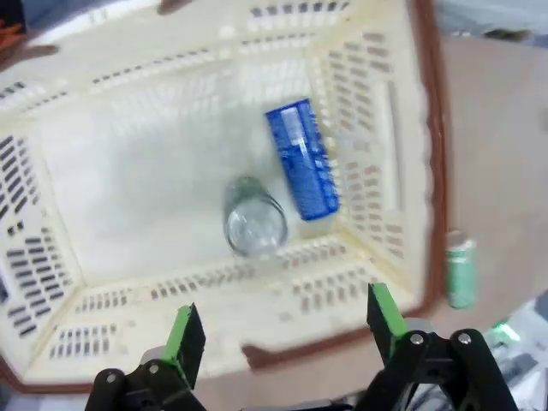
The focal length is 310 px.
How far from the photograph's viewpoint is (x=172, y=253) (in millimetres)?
359

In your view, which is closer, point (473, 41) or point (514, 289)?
point (473, 41)

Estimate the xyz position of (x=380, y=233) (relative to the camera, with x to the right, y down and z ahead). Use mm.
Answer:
(107, 20, 285)

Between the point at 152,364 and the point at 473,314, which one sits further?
the point at 473,314

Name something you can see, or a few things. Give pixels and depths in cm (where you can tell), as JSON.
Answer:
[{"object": "upright can", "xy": [254, 225]}, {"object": "blue can", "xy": [300, 160], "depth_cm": 31.5}]

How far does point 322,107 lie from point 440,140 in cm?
16.7

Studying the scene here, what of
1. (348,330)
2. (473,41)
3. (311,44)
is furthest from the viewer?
(473,41)

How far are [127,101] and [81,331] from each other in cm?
25.0

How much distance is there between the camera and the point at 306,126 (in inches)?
12.03

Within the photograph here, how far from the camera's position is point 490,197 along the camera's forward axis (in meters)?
0.488

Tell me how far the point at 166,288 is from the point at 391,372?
0.295 m

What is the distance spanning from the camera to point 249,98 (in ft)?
1.072

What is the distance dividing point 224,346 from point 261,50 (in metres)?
0.298

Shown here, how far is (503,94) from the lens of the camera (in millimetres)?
440

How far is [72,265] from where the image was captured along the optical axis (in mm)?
329

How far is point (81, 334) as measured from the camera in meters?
0.254

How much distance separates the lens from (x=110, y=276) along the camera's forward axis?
34.9 centimetres

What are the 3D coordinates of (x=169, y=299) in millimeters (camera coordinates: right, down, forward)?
(-105, 92, 311)
